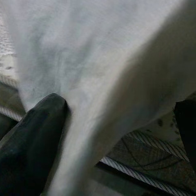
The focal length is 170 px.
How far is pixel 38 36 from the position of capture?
0.347ft

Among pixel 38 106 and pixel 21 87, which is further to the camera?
pixel 21 87

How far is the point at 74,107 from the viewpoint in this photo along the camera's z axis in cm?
9.1

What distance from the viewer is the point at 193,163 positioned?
0.081 m

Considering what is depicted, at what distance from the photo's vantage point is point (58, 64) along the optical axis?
9.8 cm

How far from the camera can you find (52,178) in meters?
0.071

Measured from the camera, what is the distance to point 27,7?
0.105 metres

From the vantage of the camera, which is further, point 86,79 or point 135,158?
point 135,158

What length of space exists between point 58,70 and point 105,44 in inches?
1.35

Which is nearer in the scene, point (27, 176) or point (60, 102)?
point (27, 176)

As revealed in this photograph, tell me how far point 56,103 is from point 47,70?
30 mm

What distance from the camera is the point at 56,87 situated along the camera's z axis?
103 millimetres

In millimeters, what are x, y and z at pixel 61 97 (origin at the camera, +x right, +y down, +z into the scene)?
(-19, 0, 91)

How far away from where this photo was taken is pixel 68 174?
69mm

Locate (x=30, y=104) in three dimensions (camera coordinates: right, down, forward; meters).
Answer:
(-0.044, 0.004, 0.111)

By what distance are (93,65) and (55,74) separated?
0.027 meters

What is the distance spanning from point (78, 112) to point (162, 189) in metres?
0.171
